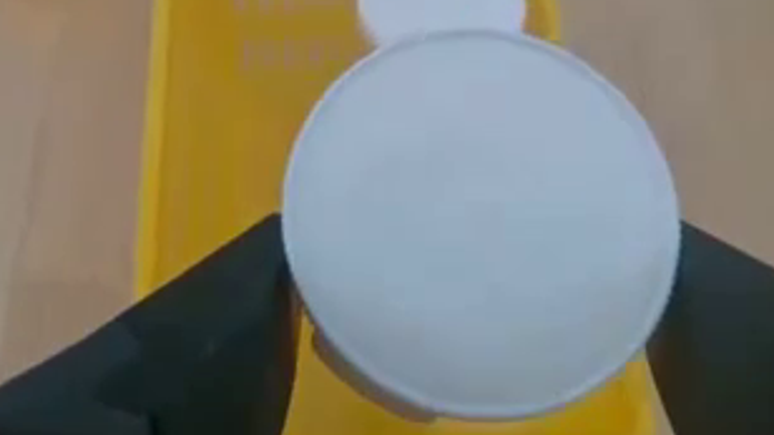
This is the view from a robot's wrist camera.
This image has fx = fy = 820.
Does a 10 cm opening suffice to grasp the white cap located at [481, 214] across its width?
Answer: yes
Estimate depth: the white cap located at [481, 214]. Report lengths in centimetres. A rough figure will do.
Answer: Estimated at 10 cm.
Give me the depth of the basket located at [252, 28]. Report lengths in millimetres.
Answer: I'd say 262 mm.
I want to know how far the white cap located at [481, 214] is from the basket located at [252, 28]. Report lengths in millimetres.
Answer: ~179 mm
